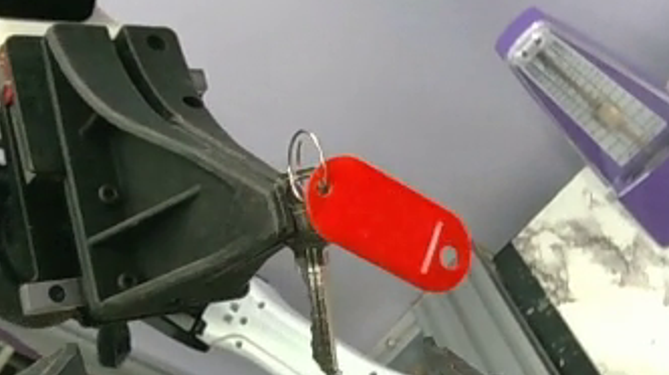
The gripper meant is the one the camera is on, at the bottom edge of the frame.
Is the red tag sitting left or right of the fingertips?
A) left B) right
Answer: B)
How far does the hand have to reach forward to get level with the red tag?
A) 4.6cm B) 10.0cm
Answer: A)
